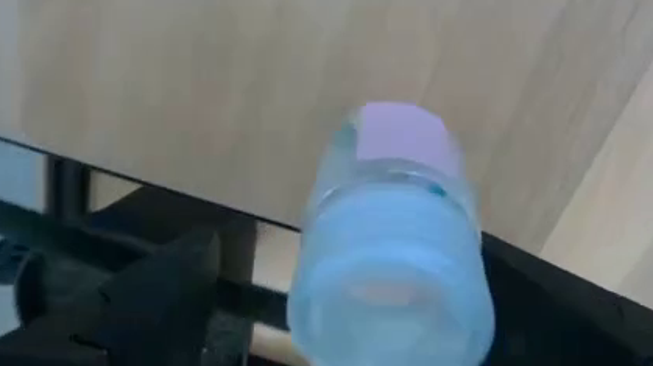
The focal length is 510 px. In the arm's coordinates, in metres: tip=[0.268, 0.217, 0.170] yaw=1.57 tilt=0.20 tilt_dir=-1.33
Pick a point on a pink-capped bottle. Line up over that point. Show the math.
Pink-capped bottle: pixel (393, 256)
Where the gripper would land: (342, 254)
Gap right in the image ≈ 0.010 m
Gap up in the image ≈ 0.023 m
Image right, in the arm's axes = (cos(yaw), sin(yaw)) = (cos(1.57), sin(1.57)) = (0.001, 1.000)
Image up, in the arm's axes = (-sin(yaw), cos(yaw)) = (-1.000, 0.001)
Move = gap right × image right + gap up × image up = 0.010 × (0.001, 1.000) + 0.023 × (-1.000, 0.001) = (-0.023, 0.010) m
New position = tip + move = (0.268, 0.217) + (-0.023, 0.010) = (0.245, 0.227) m
Distance to move = √((-0.023)² + 0.010²) = 0.025 m
Lined up before moving (within 0.02 m)? 0.025 ≥ 0.02, so no
